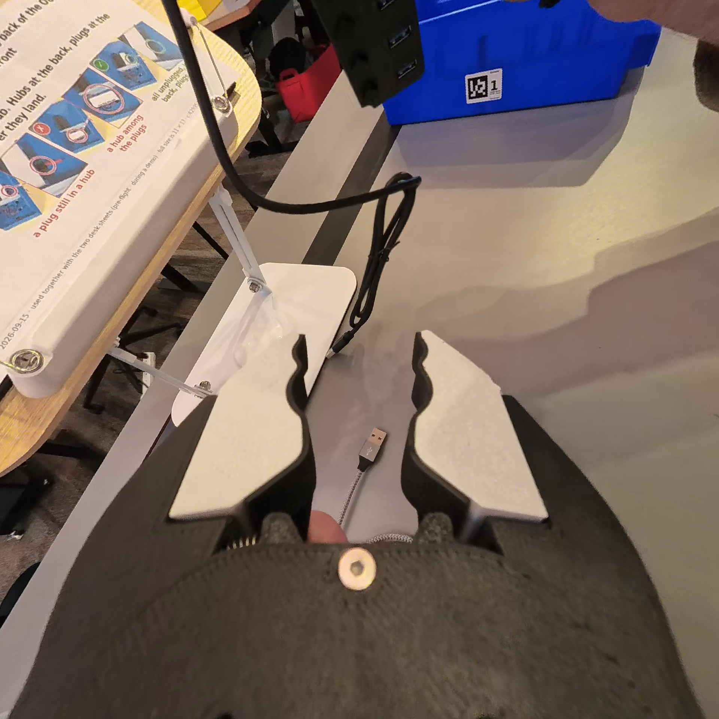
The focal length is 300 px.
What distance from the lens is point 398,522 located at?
0.218 meters

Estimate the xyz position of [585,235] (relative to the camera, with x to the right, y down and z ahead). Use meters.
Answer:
(0.197, -0.108, 0.262)

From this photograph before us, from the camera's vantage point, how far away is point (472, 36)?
31.2cm

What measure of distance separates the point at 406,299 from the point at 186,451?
256 millimetres

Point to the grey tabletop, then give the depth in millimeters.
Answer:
[545, 272], 261 millimeters

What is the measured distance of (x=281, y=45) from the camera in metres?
2.077

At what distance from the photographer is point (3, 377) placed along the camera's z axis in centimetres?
14.2

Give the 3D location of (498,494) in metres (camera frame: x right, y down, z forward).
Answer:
(0.029, 0.029, 0.064)

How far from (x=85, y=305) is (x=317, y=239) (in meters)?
0.282

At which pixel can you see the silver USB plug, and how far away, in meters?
(373,443), 0.242 meters

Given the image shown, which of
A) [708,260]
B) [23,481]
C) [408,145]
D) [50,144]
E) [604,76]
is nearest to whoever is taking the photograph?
[50,144]

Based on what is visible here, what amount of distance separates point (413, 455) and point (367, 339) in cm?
22.7

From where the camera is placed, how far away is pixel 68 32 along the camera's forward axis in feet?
0.596

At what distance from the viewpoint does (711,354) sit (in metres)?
0.197

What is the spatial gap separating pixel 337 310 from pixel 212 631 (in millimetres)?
291

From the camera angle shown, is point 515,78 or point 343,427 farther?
point 515,78

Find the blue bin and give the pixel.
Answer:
(517,58)

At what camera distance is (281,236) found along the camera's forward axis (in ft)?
1.367

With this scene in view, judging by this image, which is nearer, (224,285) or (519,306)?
(519,306)

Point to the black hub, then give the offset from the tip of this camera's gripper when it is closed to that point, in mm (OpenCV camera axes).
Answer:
(373,50), offset (7, -161, 26)

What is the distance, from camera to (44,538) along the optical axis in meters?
1.405
